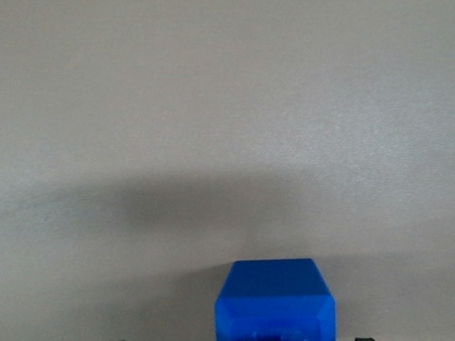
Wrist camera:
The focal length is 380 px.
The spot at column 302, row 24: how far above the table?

~0.0 centimeters

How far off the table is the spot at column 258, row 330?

~7.1 centimeters

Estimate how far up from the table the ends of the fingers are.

~5.9 centimeters

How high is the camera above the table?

~21.0 centimeters

